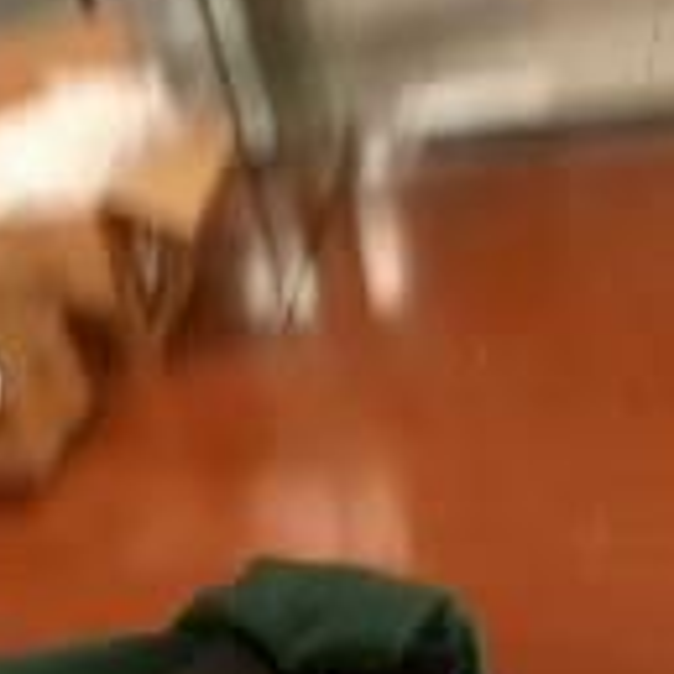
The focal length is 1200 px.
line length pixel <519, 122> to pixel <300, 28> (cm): 23.0
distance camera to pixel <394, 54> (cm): 115.8
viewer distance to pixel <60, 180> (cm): 97.2
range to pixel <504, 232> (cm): 116.1
